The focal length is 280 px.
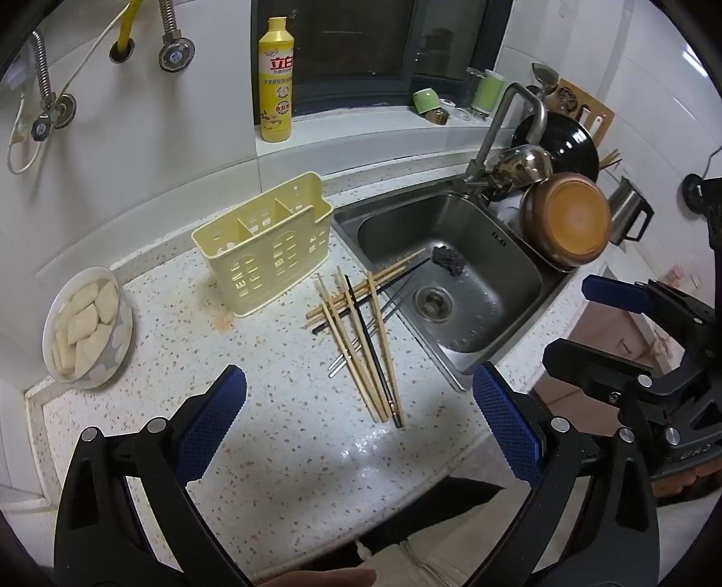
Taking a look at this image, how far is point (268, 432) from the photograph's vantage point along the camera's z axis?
31.5cm

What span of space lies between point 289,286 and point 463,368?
0.303 metres

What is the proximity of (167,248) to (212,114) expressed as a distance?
9.85 inches

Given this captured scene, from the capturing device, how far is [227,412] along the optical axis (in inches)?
3.65

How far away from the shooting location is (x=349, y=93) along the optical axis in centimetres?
52.1

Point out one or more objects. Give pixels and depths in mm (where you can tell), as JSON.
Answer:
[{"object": "steel sink", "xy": [451, 288], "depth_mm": 725}, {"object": "yellow detergent bottle", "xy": [275, 81], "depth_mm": 344}, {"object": "wok", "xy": [575, 145]}, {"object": "pale yellow utensil holder", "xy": [266, 243], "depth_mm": 324}, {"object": "scrubber", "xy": [446, 259], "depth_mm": 749}]

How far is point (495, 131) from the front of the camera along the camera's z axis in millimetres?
511

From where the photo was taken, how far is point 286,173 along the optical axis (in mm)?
486

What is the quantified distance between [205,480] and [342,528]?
186 millimetres

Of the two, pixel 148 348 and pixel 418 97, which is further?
pixel 418 97

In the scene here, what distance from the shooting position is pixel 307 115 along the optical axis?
0.516 metres

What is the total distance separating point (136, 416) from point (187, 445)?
1.223 ft

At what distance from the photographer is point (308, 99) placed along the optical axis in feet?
1.584

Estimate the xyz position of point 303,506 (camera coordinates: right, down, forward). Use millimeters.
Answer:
(-64, 263, 266)

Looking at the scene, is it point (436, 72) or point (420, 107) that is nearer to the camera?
point (420, 107)

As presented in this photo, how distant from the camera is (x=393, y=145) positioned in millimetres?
575

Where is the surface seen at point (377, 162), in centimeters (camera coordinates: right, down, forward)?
(4.9, -30.1, 59.2)

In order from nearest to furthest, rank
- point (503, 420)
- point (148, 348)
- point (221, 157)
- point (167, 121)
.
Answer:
1. point (503, 420)
2. point (167, 121)
3. point (148, 348)
4. point (221, 157)
